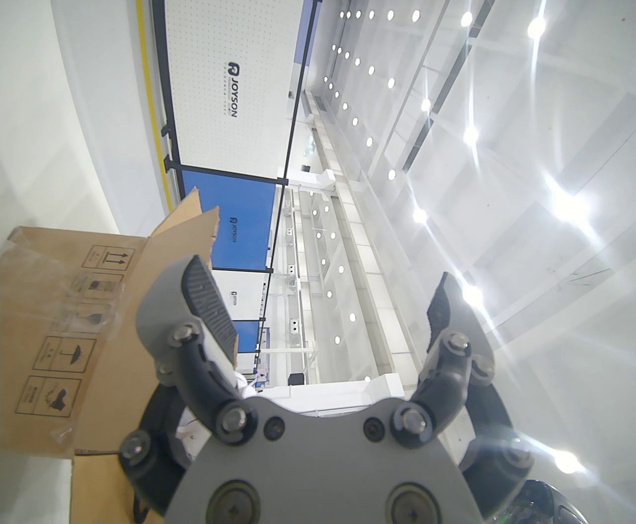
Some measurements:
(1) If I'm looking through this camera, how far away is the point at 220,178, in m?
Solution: 2.40
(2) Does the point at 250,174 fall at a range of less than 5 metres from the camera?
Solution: yes
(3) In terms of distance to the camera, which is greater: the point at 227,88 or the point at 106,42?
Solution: point at 227,88
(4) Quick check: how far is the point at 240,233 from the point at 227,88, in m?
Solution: 1.52
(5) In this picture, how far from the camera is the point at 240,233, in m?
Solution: 2.92
